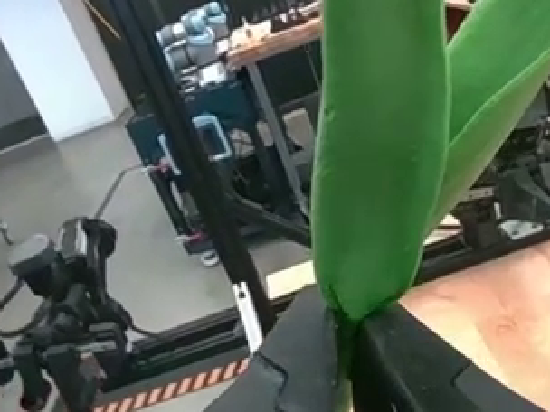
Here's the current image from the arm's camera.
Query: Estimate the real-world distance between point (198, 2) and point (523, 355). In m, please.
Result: roughly 4.43 meters
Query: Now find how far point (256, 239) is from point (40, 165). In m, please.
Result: It's about 3.37 meters.
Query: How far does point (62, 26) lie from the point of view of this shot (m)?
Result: Approximately 5.37 meters.
